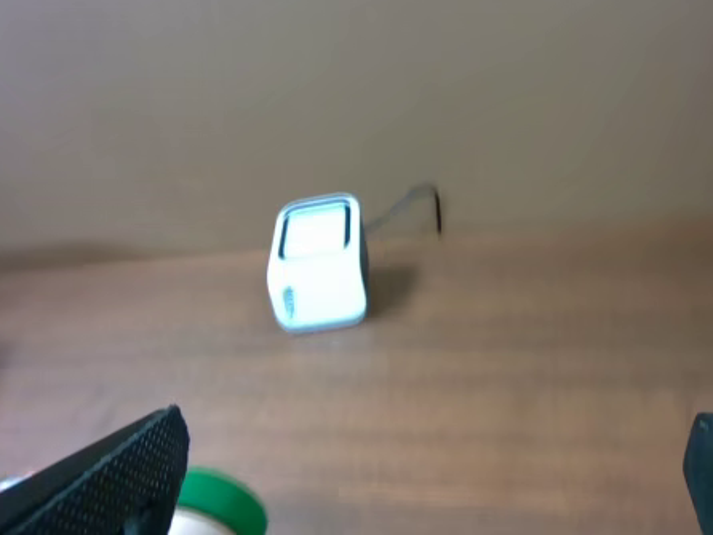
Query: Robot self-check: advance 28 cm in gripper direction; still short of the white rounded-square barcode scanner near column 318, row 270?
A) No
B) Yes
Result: B)
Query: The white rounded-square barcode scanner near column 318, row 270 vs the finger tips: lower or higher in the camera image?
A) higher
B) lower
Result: A)
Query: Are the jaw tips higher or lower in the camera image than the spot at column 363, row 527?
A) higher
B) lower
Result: A)
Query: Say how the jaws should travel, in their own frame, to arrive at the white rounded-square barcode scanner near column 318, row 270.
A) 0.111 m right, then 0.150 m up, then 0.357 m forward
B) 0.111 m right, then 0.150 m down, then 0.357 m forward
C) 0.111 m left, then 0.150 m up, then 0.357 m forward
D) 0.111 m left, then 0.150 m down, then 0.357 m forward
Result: D)
